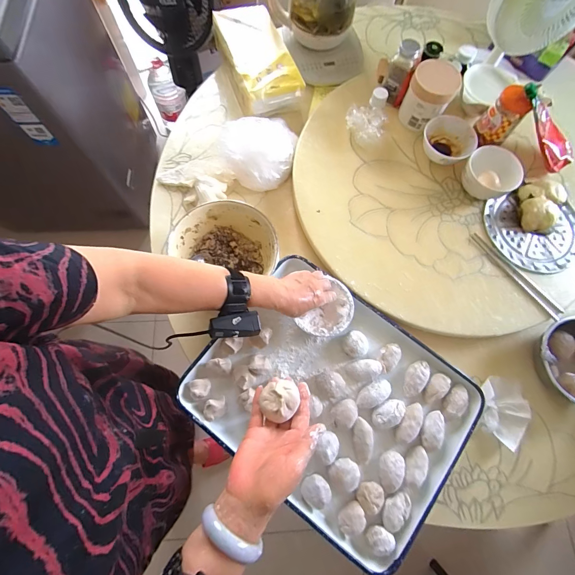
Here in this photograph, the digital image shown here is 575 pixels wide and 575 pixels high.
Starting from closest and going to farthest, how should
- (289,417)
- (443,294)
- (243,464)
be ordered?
(243,464)
(289,417)
(443,294)

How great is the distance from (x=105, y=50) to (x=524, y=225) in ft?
5.254

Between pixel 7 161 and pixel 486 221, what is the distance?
1549mm

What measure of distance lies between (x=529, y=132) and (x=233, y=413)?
0.908m

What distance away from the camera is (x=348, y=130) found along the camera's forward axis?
0.707 m

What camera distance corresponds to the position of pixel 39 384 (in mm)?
234

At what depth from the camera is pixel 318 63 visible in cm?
80.6

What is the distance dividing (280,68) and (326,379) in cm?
68.4

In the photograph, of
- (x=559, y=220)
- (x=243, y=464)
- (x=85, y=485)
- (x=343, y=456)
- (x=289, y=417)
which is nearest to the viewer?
(x=85, y=485)

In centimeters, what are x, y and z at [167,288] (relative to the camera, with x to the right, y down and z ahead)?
(-14.6, 0.1, 37.8)

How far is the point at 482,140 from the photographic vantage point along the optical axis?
69.2cm

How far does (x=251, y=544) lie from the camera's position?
30.5cm

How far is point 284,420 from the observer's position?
0.389 m

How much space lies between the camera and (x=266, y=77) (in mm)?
698

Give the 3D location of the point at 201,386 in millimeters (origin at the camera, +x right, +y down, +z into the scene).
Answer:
(-155, 177, 557)

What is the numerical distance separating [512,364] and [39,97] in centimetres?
126.8

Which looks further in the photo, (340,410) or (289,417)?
(340,410)

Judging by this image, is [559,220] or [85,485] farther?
[559,220]

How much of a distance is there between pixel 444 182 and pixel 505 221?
0.495 ft

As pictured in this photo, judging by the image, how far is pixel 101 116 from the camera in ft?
4.890

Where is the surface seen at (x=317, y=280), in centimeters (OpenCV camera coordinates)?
(5.4, -1.3, 55.9)

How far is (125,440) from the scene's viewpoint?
0.344 meters

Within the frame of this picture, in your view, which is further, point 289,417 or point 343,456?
point 343,456
